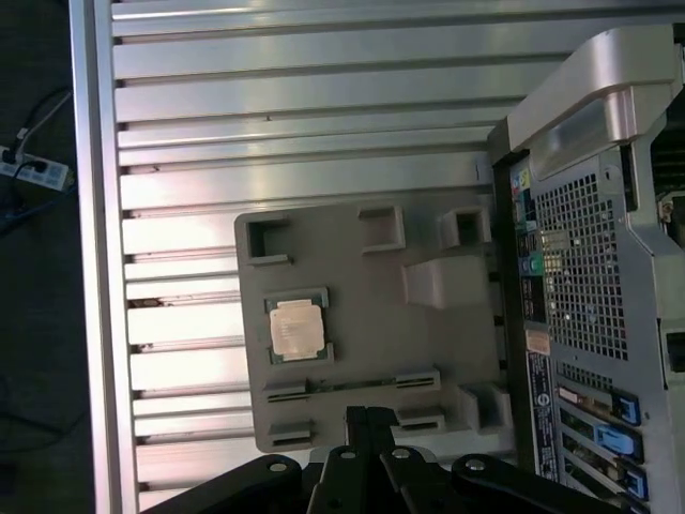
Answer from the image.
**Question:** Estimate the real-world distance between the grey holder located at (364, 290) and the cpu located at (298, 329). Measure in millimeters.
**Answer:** 66 mm

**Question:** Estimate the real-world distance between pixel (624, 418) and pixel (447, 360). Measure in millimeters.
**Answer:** 149 mm

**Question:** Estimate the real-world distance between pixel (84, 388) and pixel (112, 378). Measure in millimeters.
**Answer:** 984 mm

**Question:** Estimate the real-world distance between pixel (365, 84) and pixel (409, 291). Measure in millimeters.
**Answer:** 193 mm

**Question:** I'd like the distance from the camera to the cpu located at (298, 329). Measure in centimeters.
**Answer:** 35 cm

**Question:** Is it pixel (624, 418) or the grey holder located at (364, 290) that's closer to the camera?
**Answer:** pixel (624, 418)

